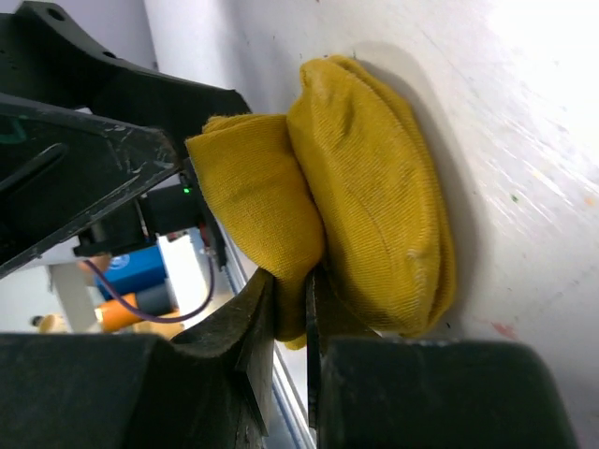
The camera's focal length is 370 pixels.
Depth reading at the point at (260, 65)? 16.9 cm
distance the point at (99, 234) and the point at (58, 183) 33.8 cm
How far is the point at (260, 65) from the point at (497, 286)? 14.0 cm
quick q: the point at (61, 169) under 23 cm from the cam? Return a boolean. true
